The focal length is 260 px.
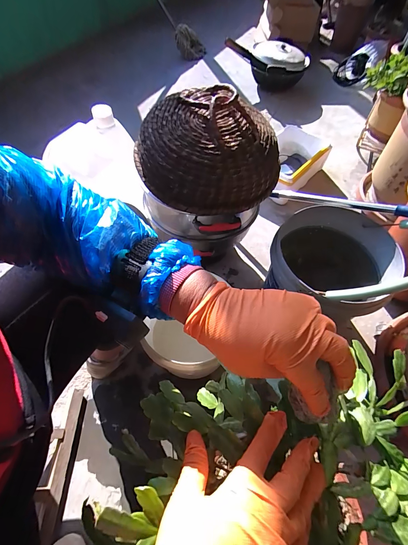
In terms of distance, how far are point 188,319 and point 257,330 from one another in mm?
62

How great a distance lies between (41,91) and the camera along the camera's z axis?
4.519 ft

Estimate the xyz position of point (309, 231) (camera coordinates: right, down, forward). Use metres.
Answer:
(0.265, -0.102, 0.658)

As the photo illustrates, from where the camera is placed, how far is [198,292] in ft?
0.780

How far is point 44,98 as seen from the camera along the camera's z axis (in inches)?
54.45

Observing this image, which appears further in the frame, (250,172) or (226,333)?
(250,172)

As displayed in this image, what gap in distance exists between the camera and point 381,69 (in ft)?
3.314

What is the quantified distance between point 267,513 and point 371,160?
1325 mm

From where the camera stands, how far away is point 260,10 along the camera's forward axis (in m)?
1.580

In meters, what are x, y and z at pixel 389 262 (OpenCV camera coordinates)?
(0.400, -0.021, 0.562)

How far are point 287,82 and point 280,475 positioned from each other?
1.635 metres

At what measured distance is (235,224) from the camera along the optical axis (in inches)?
20.69

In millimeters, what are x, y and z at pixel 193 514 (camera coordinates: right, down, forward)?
(-8, 189, 203)

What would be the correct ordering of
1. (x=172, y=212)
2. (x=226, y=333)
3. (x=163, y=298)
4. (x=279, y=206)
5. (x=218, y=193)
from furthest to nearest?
(x=279, y=206) > (x=172, y=212) > (x=218, y=193) > (x=163, y=298) > (x=226, y=333)

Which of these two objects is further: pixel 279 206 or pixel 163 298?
pixel 279 206

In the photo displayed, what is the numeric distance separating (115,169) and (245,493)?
73.3 centimetres

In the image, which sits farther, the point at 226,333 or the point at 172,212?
the point at 172,212

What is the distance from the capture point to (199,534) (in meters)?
0.189

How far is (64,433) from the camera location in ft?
1.810

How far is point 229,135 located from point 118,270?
365 mm

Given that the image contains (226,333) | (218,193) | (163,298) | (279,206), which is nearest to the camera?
(226,333)

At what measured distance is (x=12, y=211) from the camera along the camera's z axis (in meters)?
0.221

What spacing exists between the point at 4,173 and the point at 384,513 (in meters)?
0.447
